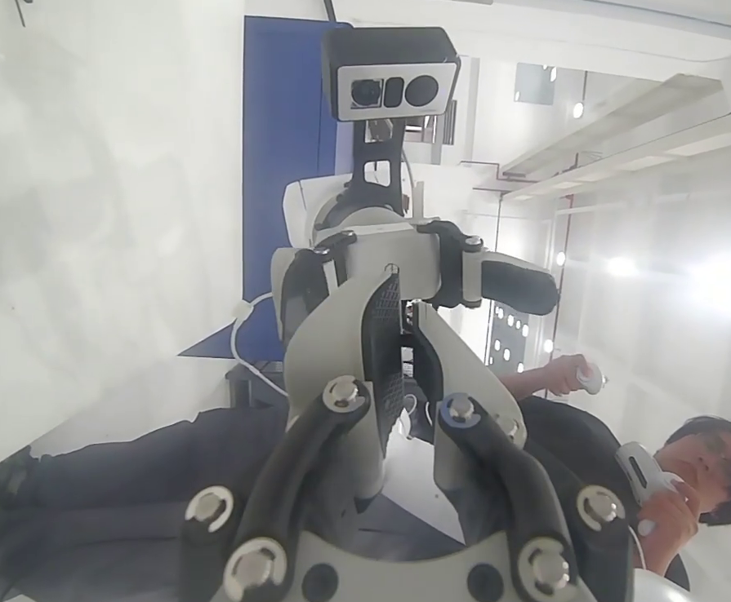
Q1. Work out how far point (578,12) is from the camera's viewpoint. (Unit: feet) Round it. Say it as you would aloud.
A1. Twelve feet.

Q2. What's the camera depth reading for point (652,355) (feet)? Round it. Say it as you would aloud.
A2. Seventeen feet.

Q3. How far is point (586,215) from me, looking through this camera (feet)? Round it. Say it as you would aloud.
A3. Twenty-one feet.

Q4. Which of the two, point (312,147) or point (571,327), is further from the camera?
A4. Point (571,327).

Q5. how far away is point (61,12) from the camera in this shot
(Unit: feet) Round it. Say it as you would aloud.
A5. One foot.

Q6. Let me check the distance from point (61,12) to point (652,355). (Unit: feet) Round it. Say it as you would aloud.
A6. Twenty-one feet.

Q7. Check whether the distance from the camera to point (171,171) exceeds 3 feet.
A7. No.

